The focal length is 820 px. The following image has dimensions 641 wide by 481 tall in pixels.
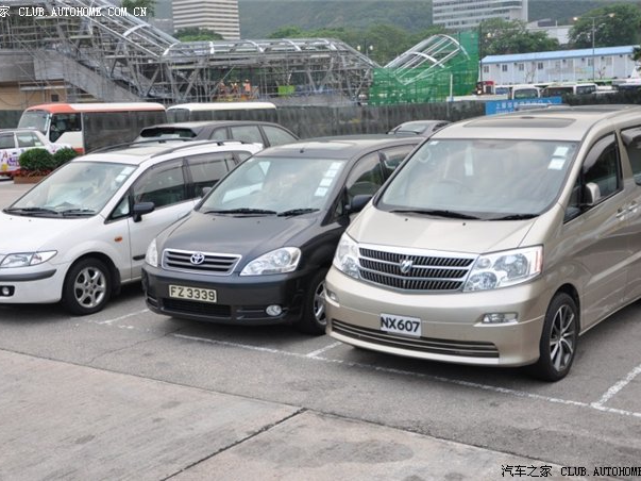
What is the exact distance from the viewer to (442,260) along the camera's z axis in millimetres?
5922

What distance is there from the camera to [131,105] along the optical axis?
28.6m

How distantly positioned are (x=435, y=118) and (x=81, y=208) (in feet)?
96.2

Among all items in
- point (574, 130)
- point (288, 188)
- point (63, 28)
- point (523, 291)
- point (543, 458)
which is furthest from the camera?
point (63, 28)

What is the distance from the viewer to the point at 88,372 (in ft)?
22.2

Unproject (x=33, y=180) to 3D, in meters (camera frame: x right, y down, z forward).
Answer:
(-8.53, -1.78, 24.34)

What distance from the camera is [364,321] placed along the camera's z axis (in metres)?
6.17

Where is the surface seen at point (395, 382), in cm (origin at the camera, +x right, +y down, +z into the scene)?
(57, 107, 617)

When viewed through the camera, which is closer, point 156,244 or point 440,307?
point 440,307

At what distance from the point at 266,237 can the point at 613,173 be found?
3.07 metres

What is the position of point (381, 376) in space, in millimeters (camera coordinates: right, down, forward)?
(470, 1051, 6342)

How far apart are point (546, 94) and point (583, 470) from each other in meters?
52.0

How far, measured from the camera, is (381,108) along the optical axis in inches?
1386

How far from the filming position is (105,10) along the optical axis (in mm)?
49967

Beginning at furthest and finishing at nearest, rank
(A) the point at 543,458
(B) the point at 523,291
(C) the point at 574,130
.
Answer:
(C) the point at 574,130 → (B) the point at 523,291 → (A) the point at 543,458

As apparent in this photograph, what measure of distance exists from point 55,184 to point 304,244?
379cm

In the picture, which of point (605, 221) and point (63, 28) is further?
point (63, 28)

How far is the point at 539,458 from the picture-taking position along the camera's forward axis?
4.75m

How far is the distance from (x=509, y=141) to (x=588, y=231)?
1.06m

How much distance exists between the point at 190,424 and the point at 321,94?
52379 mm

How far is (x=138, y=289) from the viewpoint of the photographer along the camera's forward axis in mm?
9776

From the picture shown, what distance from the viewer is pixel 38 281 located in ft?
26.9
